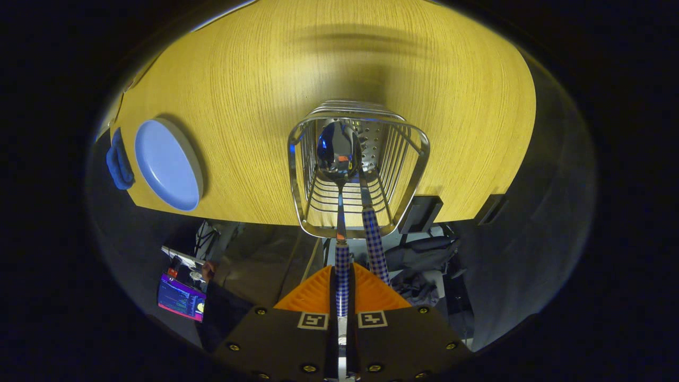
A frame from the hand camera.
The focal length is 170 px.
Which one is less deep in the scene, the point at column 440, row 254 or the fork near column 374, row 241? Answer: It's the fork near column 374, row 241.
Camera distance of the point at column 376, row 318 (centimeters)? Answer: That's 6.2 centimeters.
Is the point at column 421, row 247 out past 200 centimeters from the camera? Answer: No.
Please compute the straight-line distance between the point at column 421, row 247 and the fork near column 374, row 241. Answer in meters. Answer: 0.817 meters
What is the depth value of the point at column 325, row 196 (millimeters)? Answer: I'd say 255 millimeters.
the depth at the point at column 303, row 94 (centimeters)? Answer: About 15.4 centimeters from the camera.
